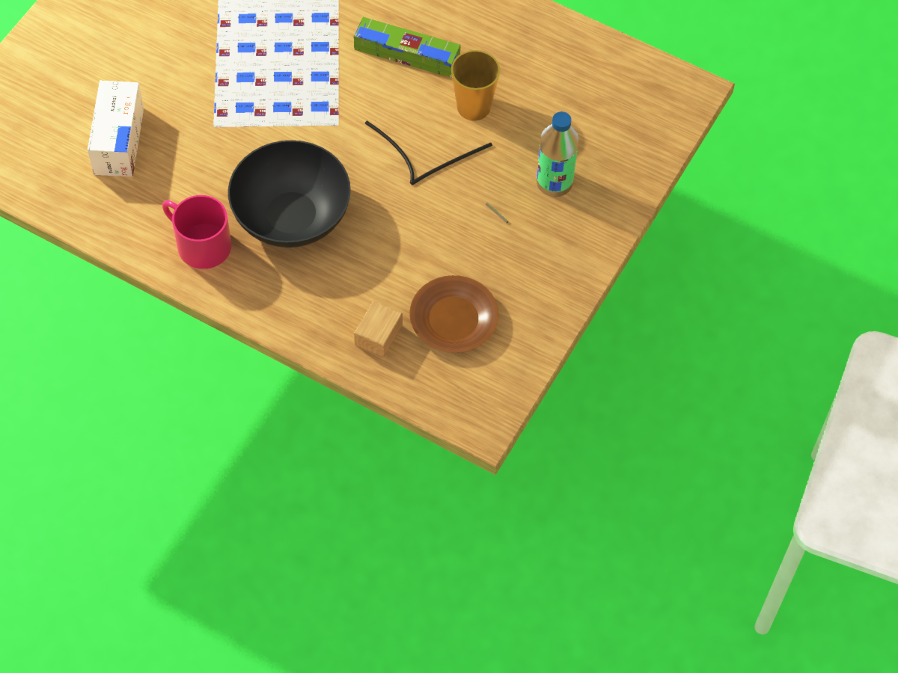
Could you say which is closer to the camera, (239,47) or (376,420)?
(239,47)

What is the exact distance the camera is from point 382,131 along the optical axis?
3249 mm

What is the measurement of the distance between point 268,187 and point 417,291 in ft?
1.04

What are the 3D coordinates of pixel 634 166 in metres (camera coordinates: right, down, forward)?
(0.310, -0.284, 3.230)

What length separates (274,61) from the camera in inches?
130.81

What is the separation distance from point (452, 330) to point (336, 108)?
1.555 ft

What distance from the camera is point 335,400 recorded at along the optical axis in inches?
150.20

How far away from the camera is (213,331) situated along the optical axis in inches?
153.00

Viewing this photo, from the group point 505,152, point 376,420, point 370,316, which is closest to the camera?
point 370,316

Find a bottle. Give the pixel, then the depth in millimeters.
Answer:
(557,156), 3096 millimeters

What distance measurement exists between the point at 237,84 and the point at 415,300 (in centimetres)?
53.1

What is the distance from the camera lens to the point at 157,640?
356.6 cm

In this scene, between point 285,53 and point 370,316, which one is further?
point 285,53

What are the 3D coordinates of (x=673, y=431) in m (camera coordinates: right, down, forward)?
(0.439, 0.185, 3.795)

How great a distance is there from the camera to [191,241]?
3046 millimetres

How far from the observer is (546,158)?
311.4cm

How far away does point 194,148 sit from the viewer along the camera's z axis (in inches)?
127.25

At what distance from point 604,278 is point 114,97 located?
0.86m
